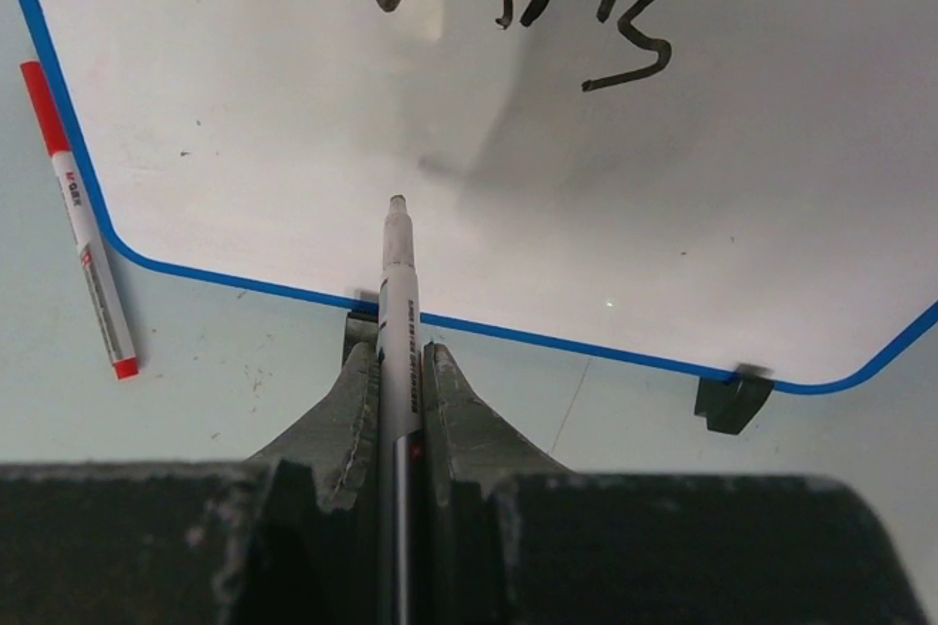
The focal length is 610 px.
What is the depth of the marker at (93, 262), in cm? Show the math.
Real span ≈ 14.3 cm
Endpoints: (32, 61), (129, 376)
Apparent span = √((129 - 32)² + (376 - 61)²) = 330 px
Depth = focal length · real span / apparent span = 610 · 14.3 / 330 = 26.4 cm
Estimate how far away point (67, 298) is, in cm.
26.9
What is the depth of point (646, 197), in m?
0.187
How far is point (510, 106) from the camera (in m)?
0.173
